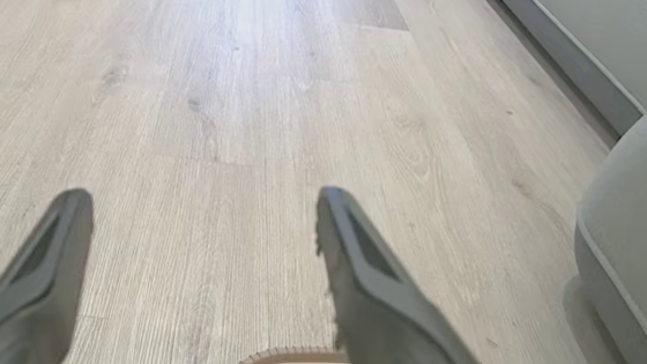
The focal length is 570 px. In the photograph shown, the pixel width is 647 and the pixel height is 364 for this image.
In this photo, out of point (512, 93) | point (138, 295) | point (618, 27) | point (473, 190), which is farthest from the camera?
point (512, 93)

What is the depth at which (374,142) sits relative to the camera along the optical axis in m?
1.006

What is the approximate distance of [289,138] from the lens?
0.962m

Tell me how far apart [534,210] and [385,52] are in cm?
51.3

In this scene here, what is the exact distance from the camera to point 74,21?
3.702 feet

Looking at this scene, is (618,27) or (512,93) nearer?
(618,27)

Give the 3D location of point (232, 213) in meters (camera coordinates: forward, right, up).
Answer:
(0.796, -0.130, -0.044)

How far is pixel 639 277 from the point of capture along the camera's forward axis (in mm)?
646

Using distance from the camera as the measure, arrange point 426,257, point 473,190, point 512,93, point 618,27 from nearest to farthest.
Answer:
point 426,257, point 473,190, point 618,27, point 512,93

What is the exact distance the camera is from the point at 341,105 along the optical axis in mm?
1082

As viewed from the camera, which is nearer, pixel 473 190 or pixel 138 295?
pixel 138 295

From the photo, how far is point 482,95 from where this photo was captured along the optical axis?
1219mm

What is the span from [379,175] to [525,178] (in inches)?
10.07

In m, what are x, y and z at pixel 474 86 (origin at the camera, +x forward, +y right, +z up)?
(1.246, 0.310, 0.205)

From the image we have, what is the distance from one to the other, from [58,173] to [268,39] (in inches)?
24.21

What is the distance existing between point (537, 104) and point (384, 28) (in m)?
0.395

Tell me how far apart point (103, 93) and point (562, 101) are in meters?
0.937

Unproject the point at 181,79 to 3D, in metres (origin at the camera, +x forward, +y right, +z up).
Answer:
(1.038, -0.269, 0.197)

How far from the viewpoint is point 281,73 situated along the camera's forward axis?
1.128 meters

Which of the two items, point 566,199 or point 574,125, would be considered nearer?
point 566,199

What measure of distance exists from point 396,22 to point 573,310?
0.868 m

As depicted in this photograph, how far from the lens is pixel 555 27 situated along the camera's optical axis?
1305 millimetres

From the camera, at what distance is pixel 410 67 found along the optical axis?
126.3cm
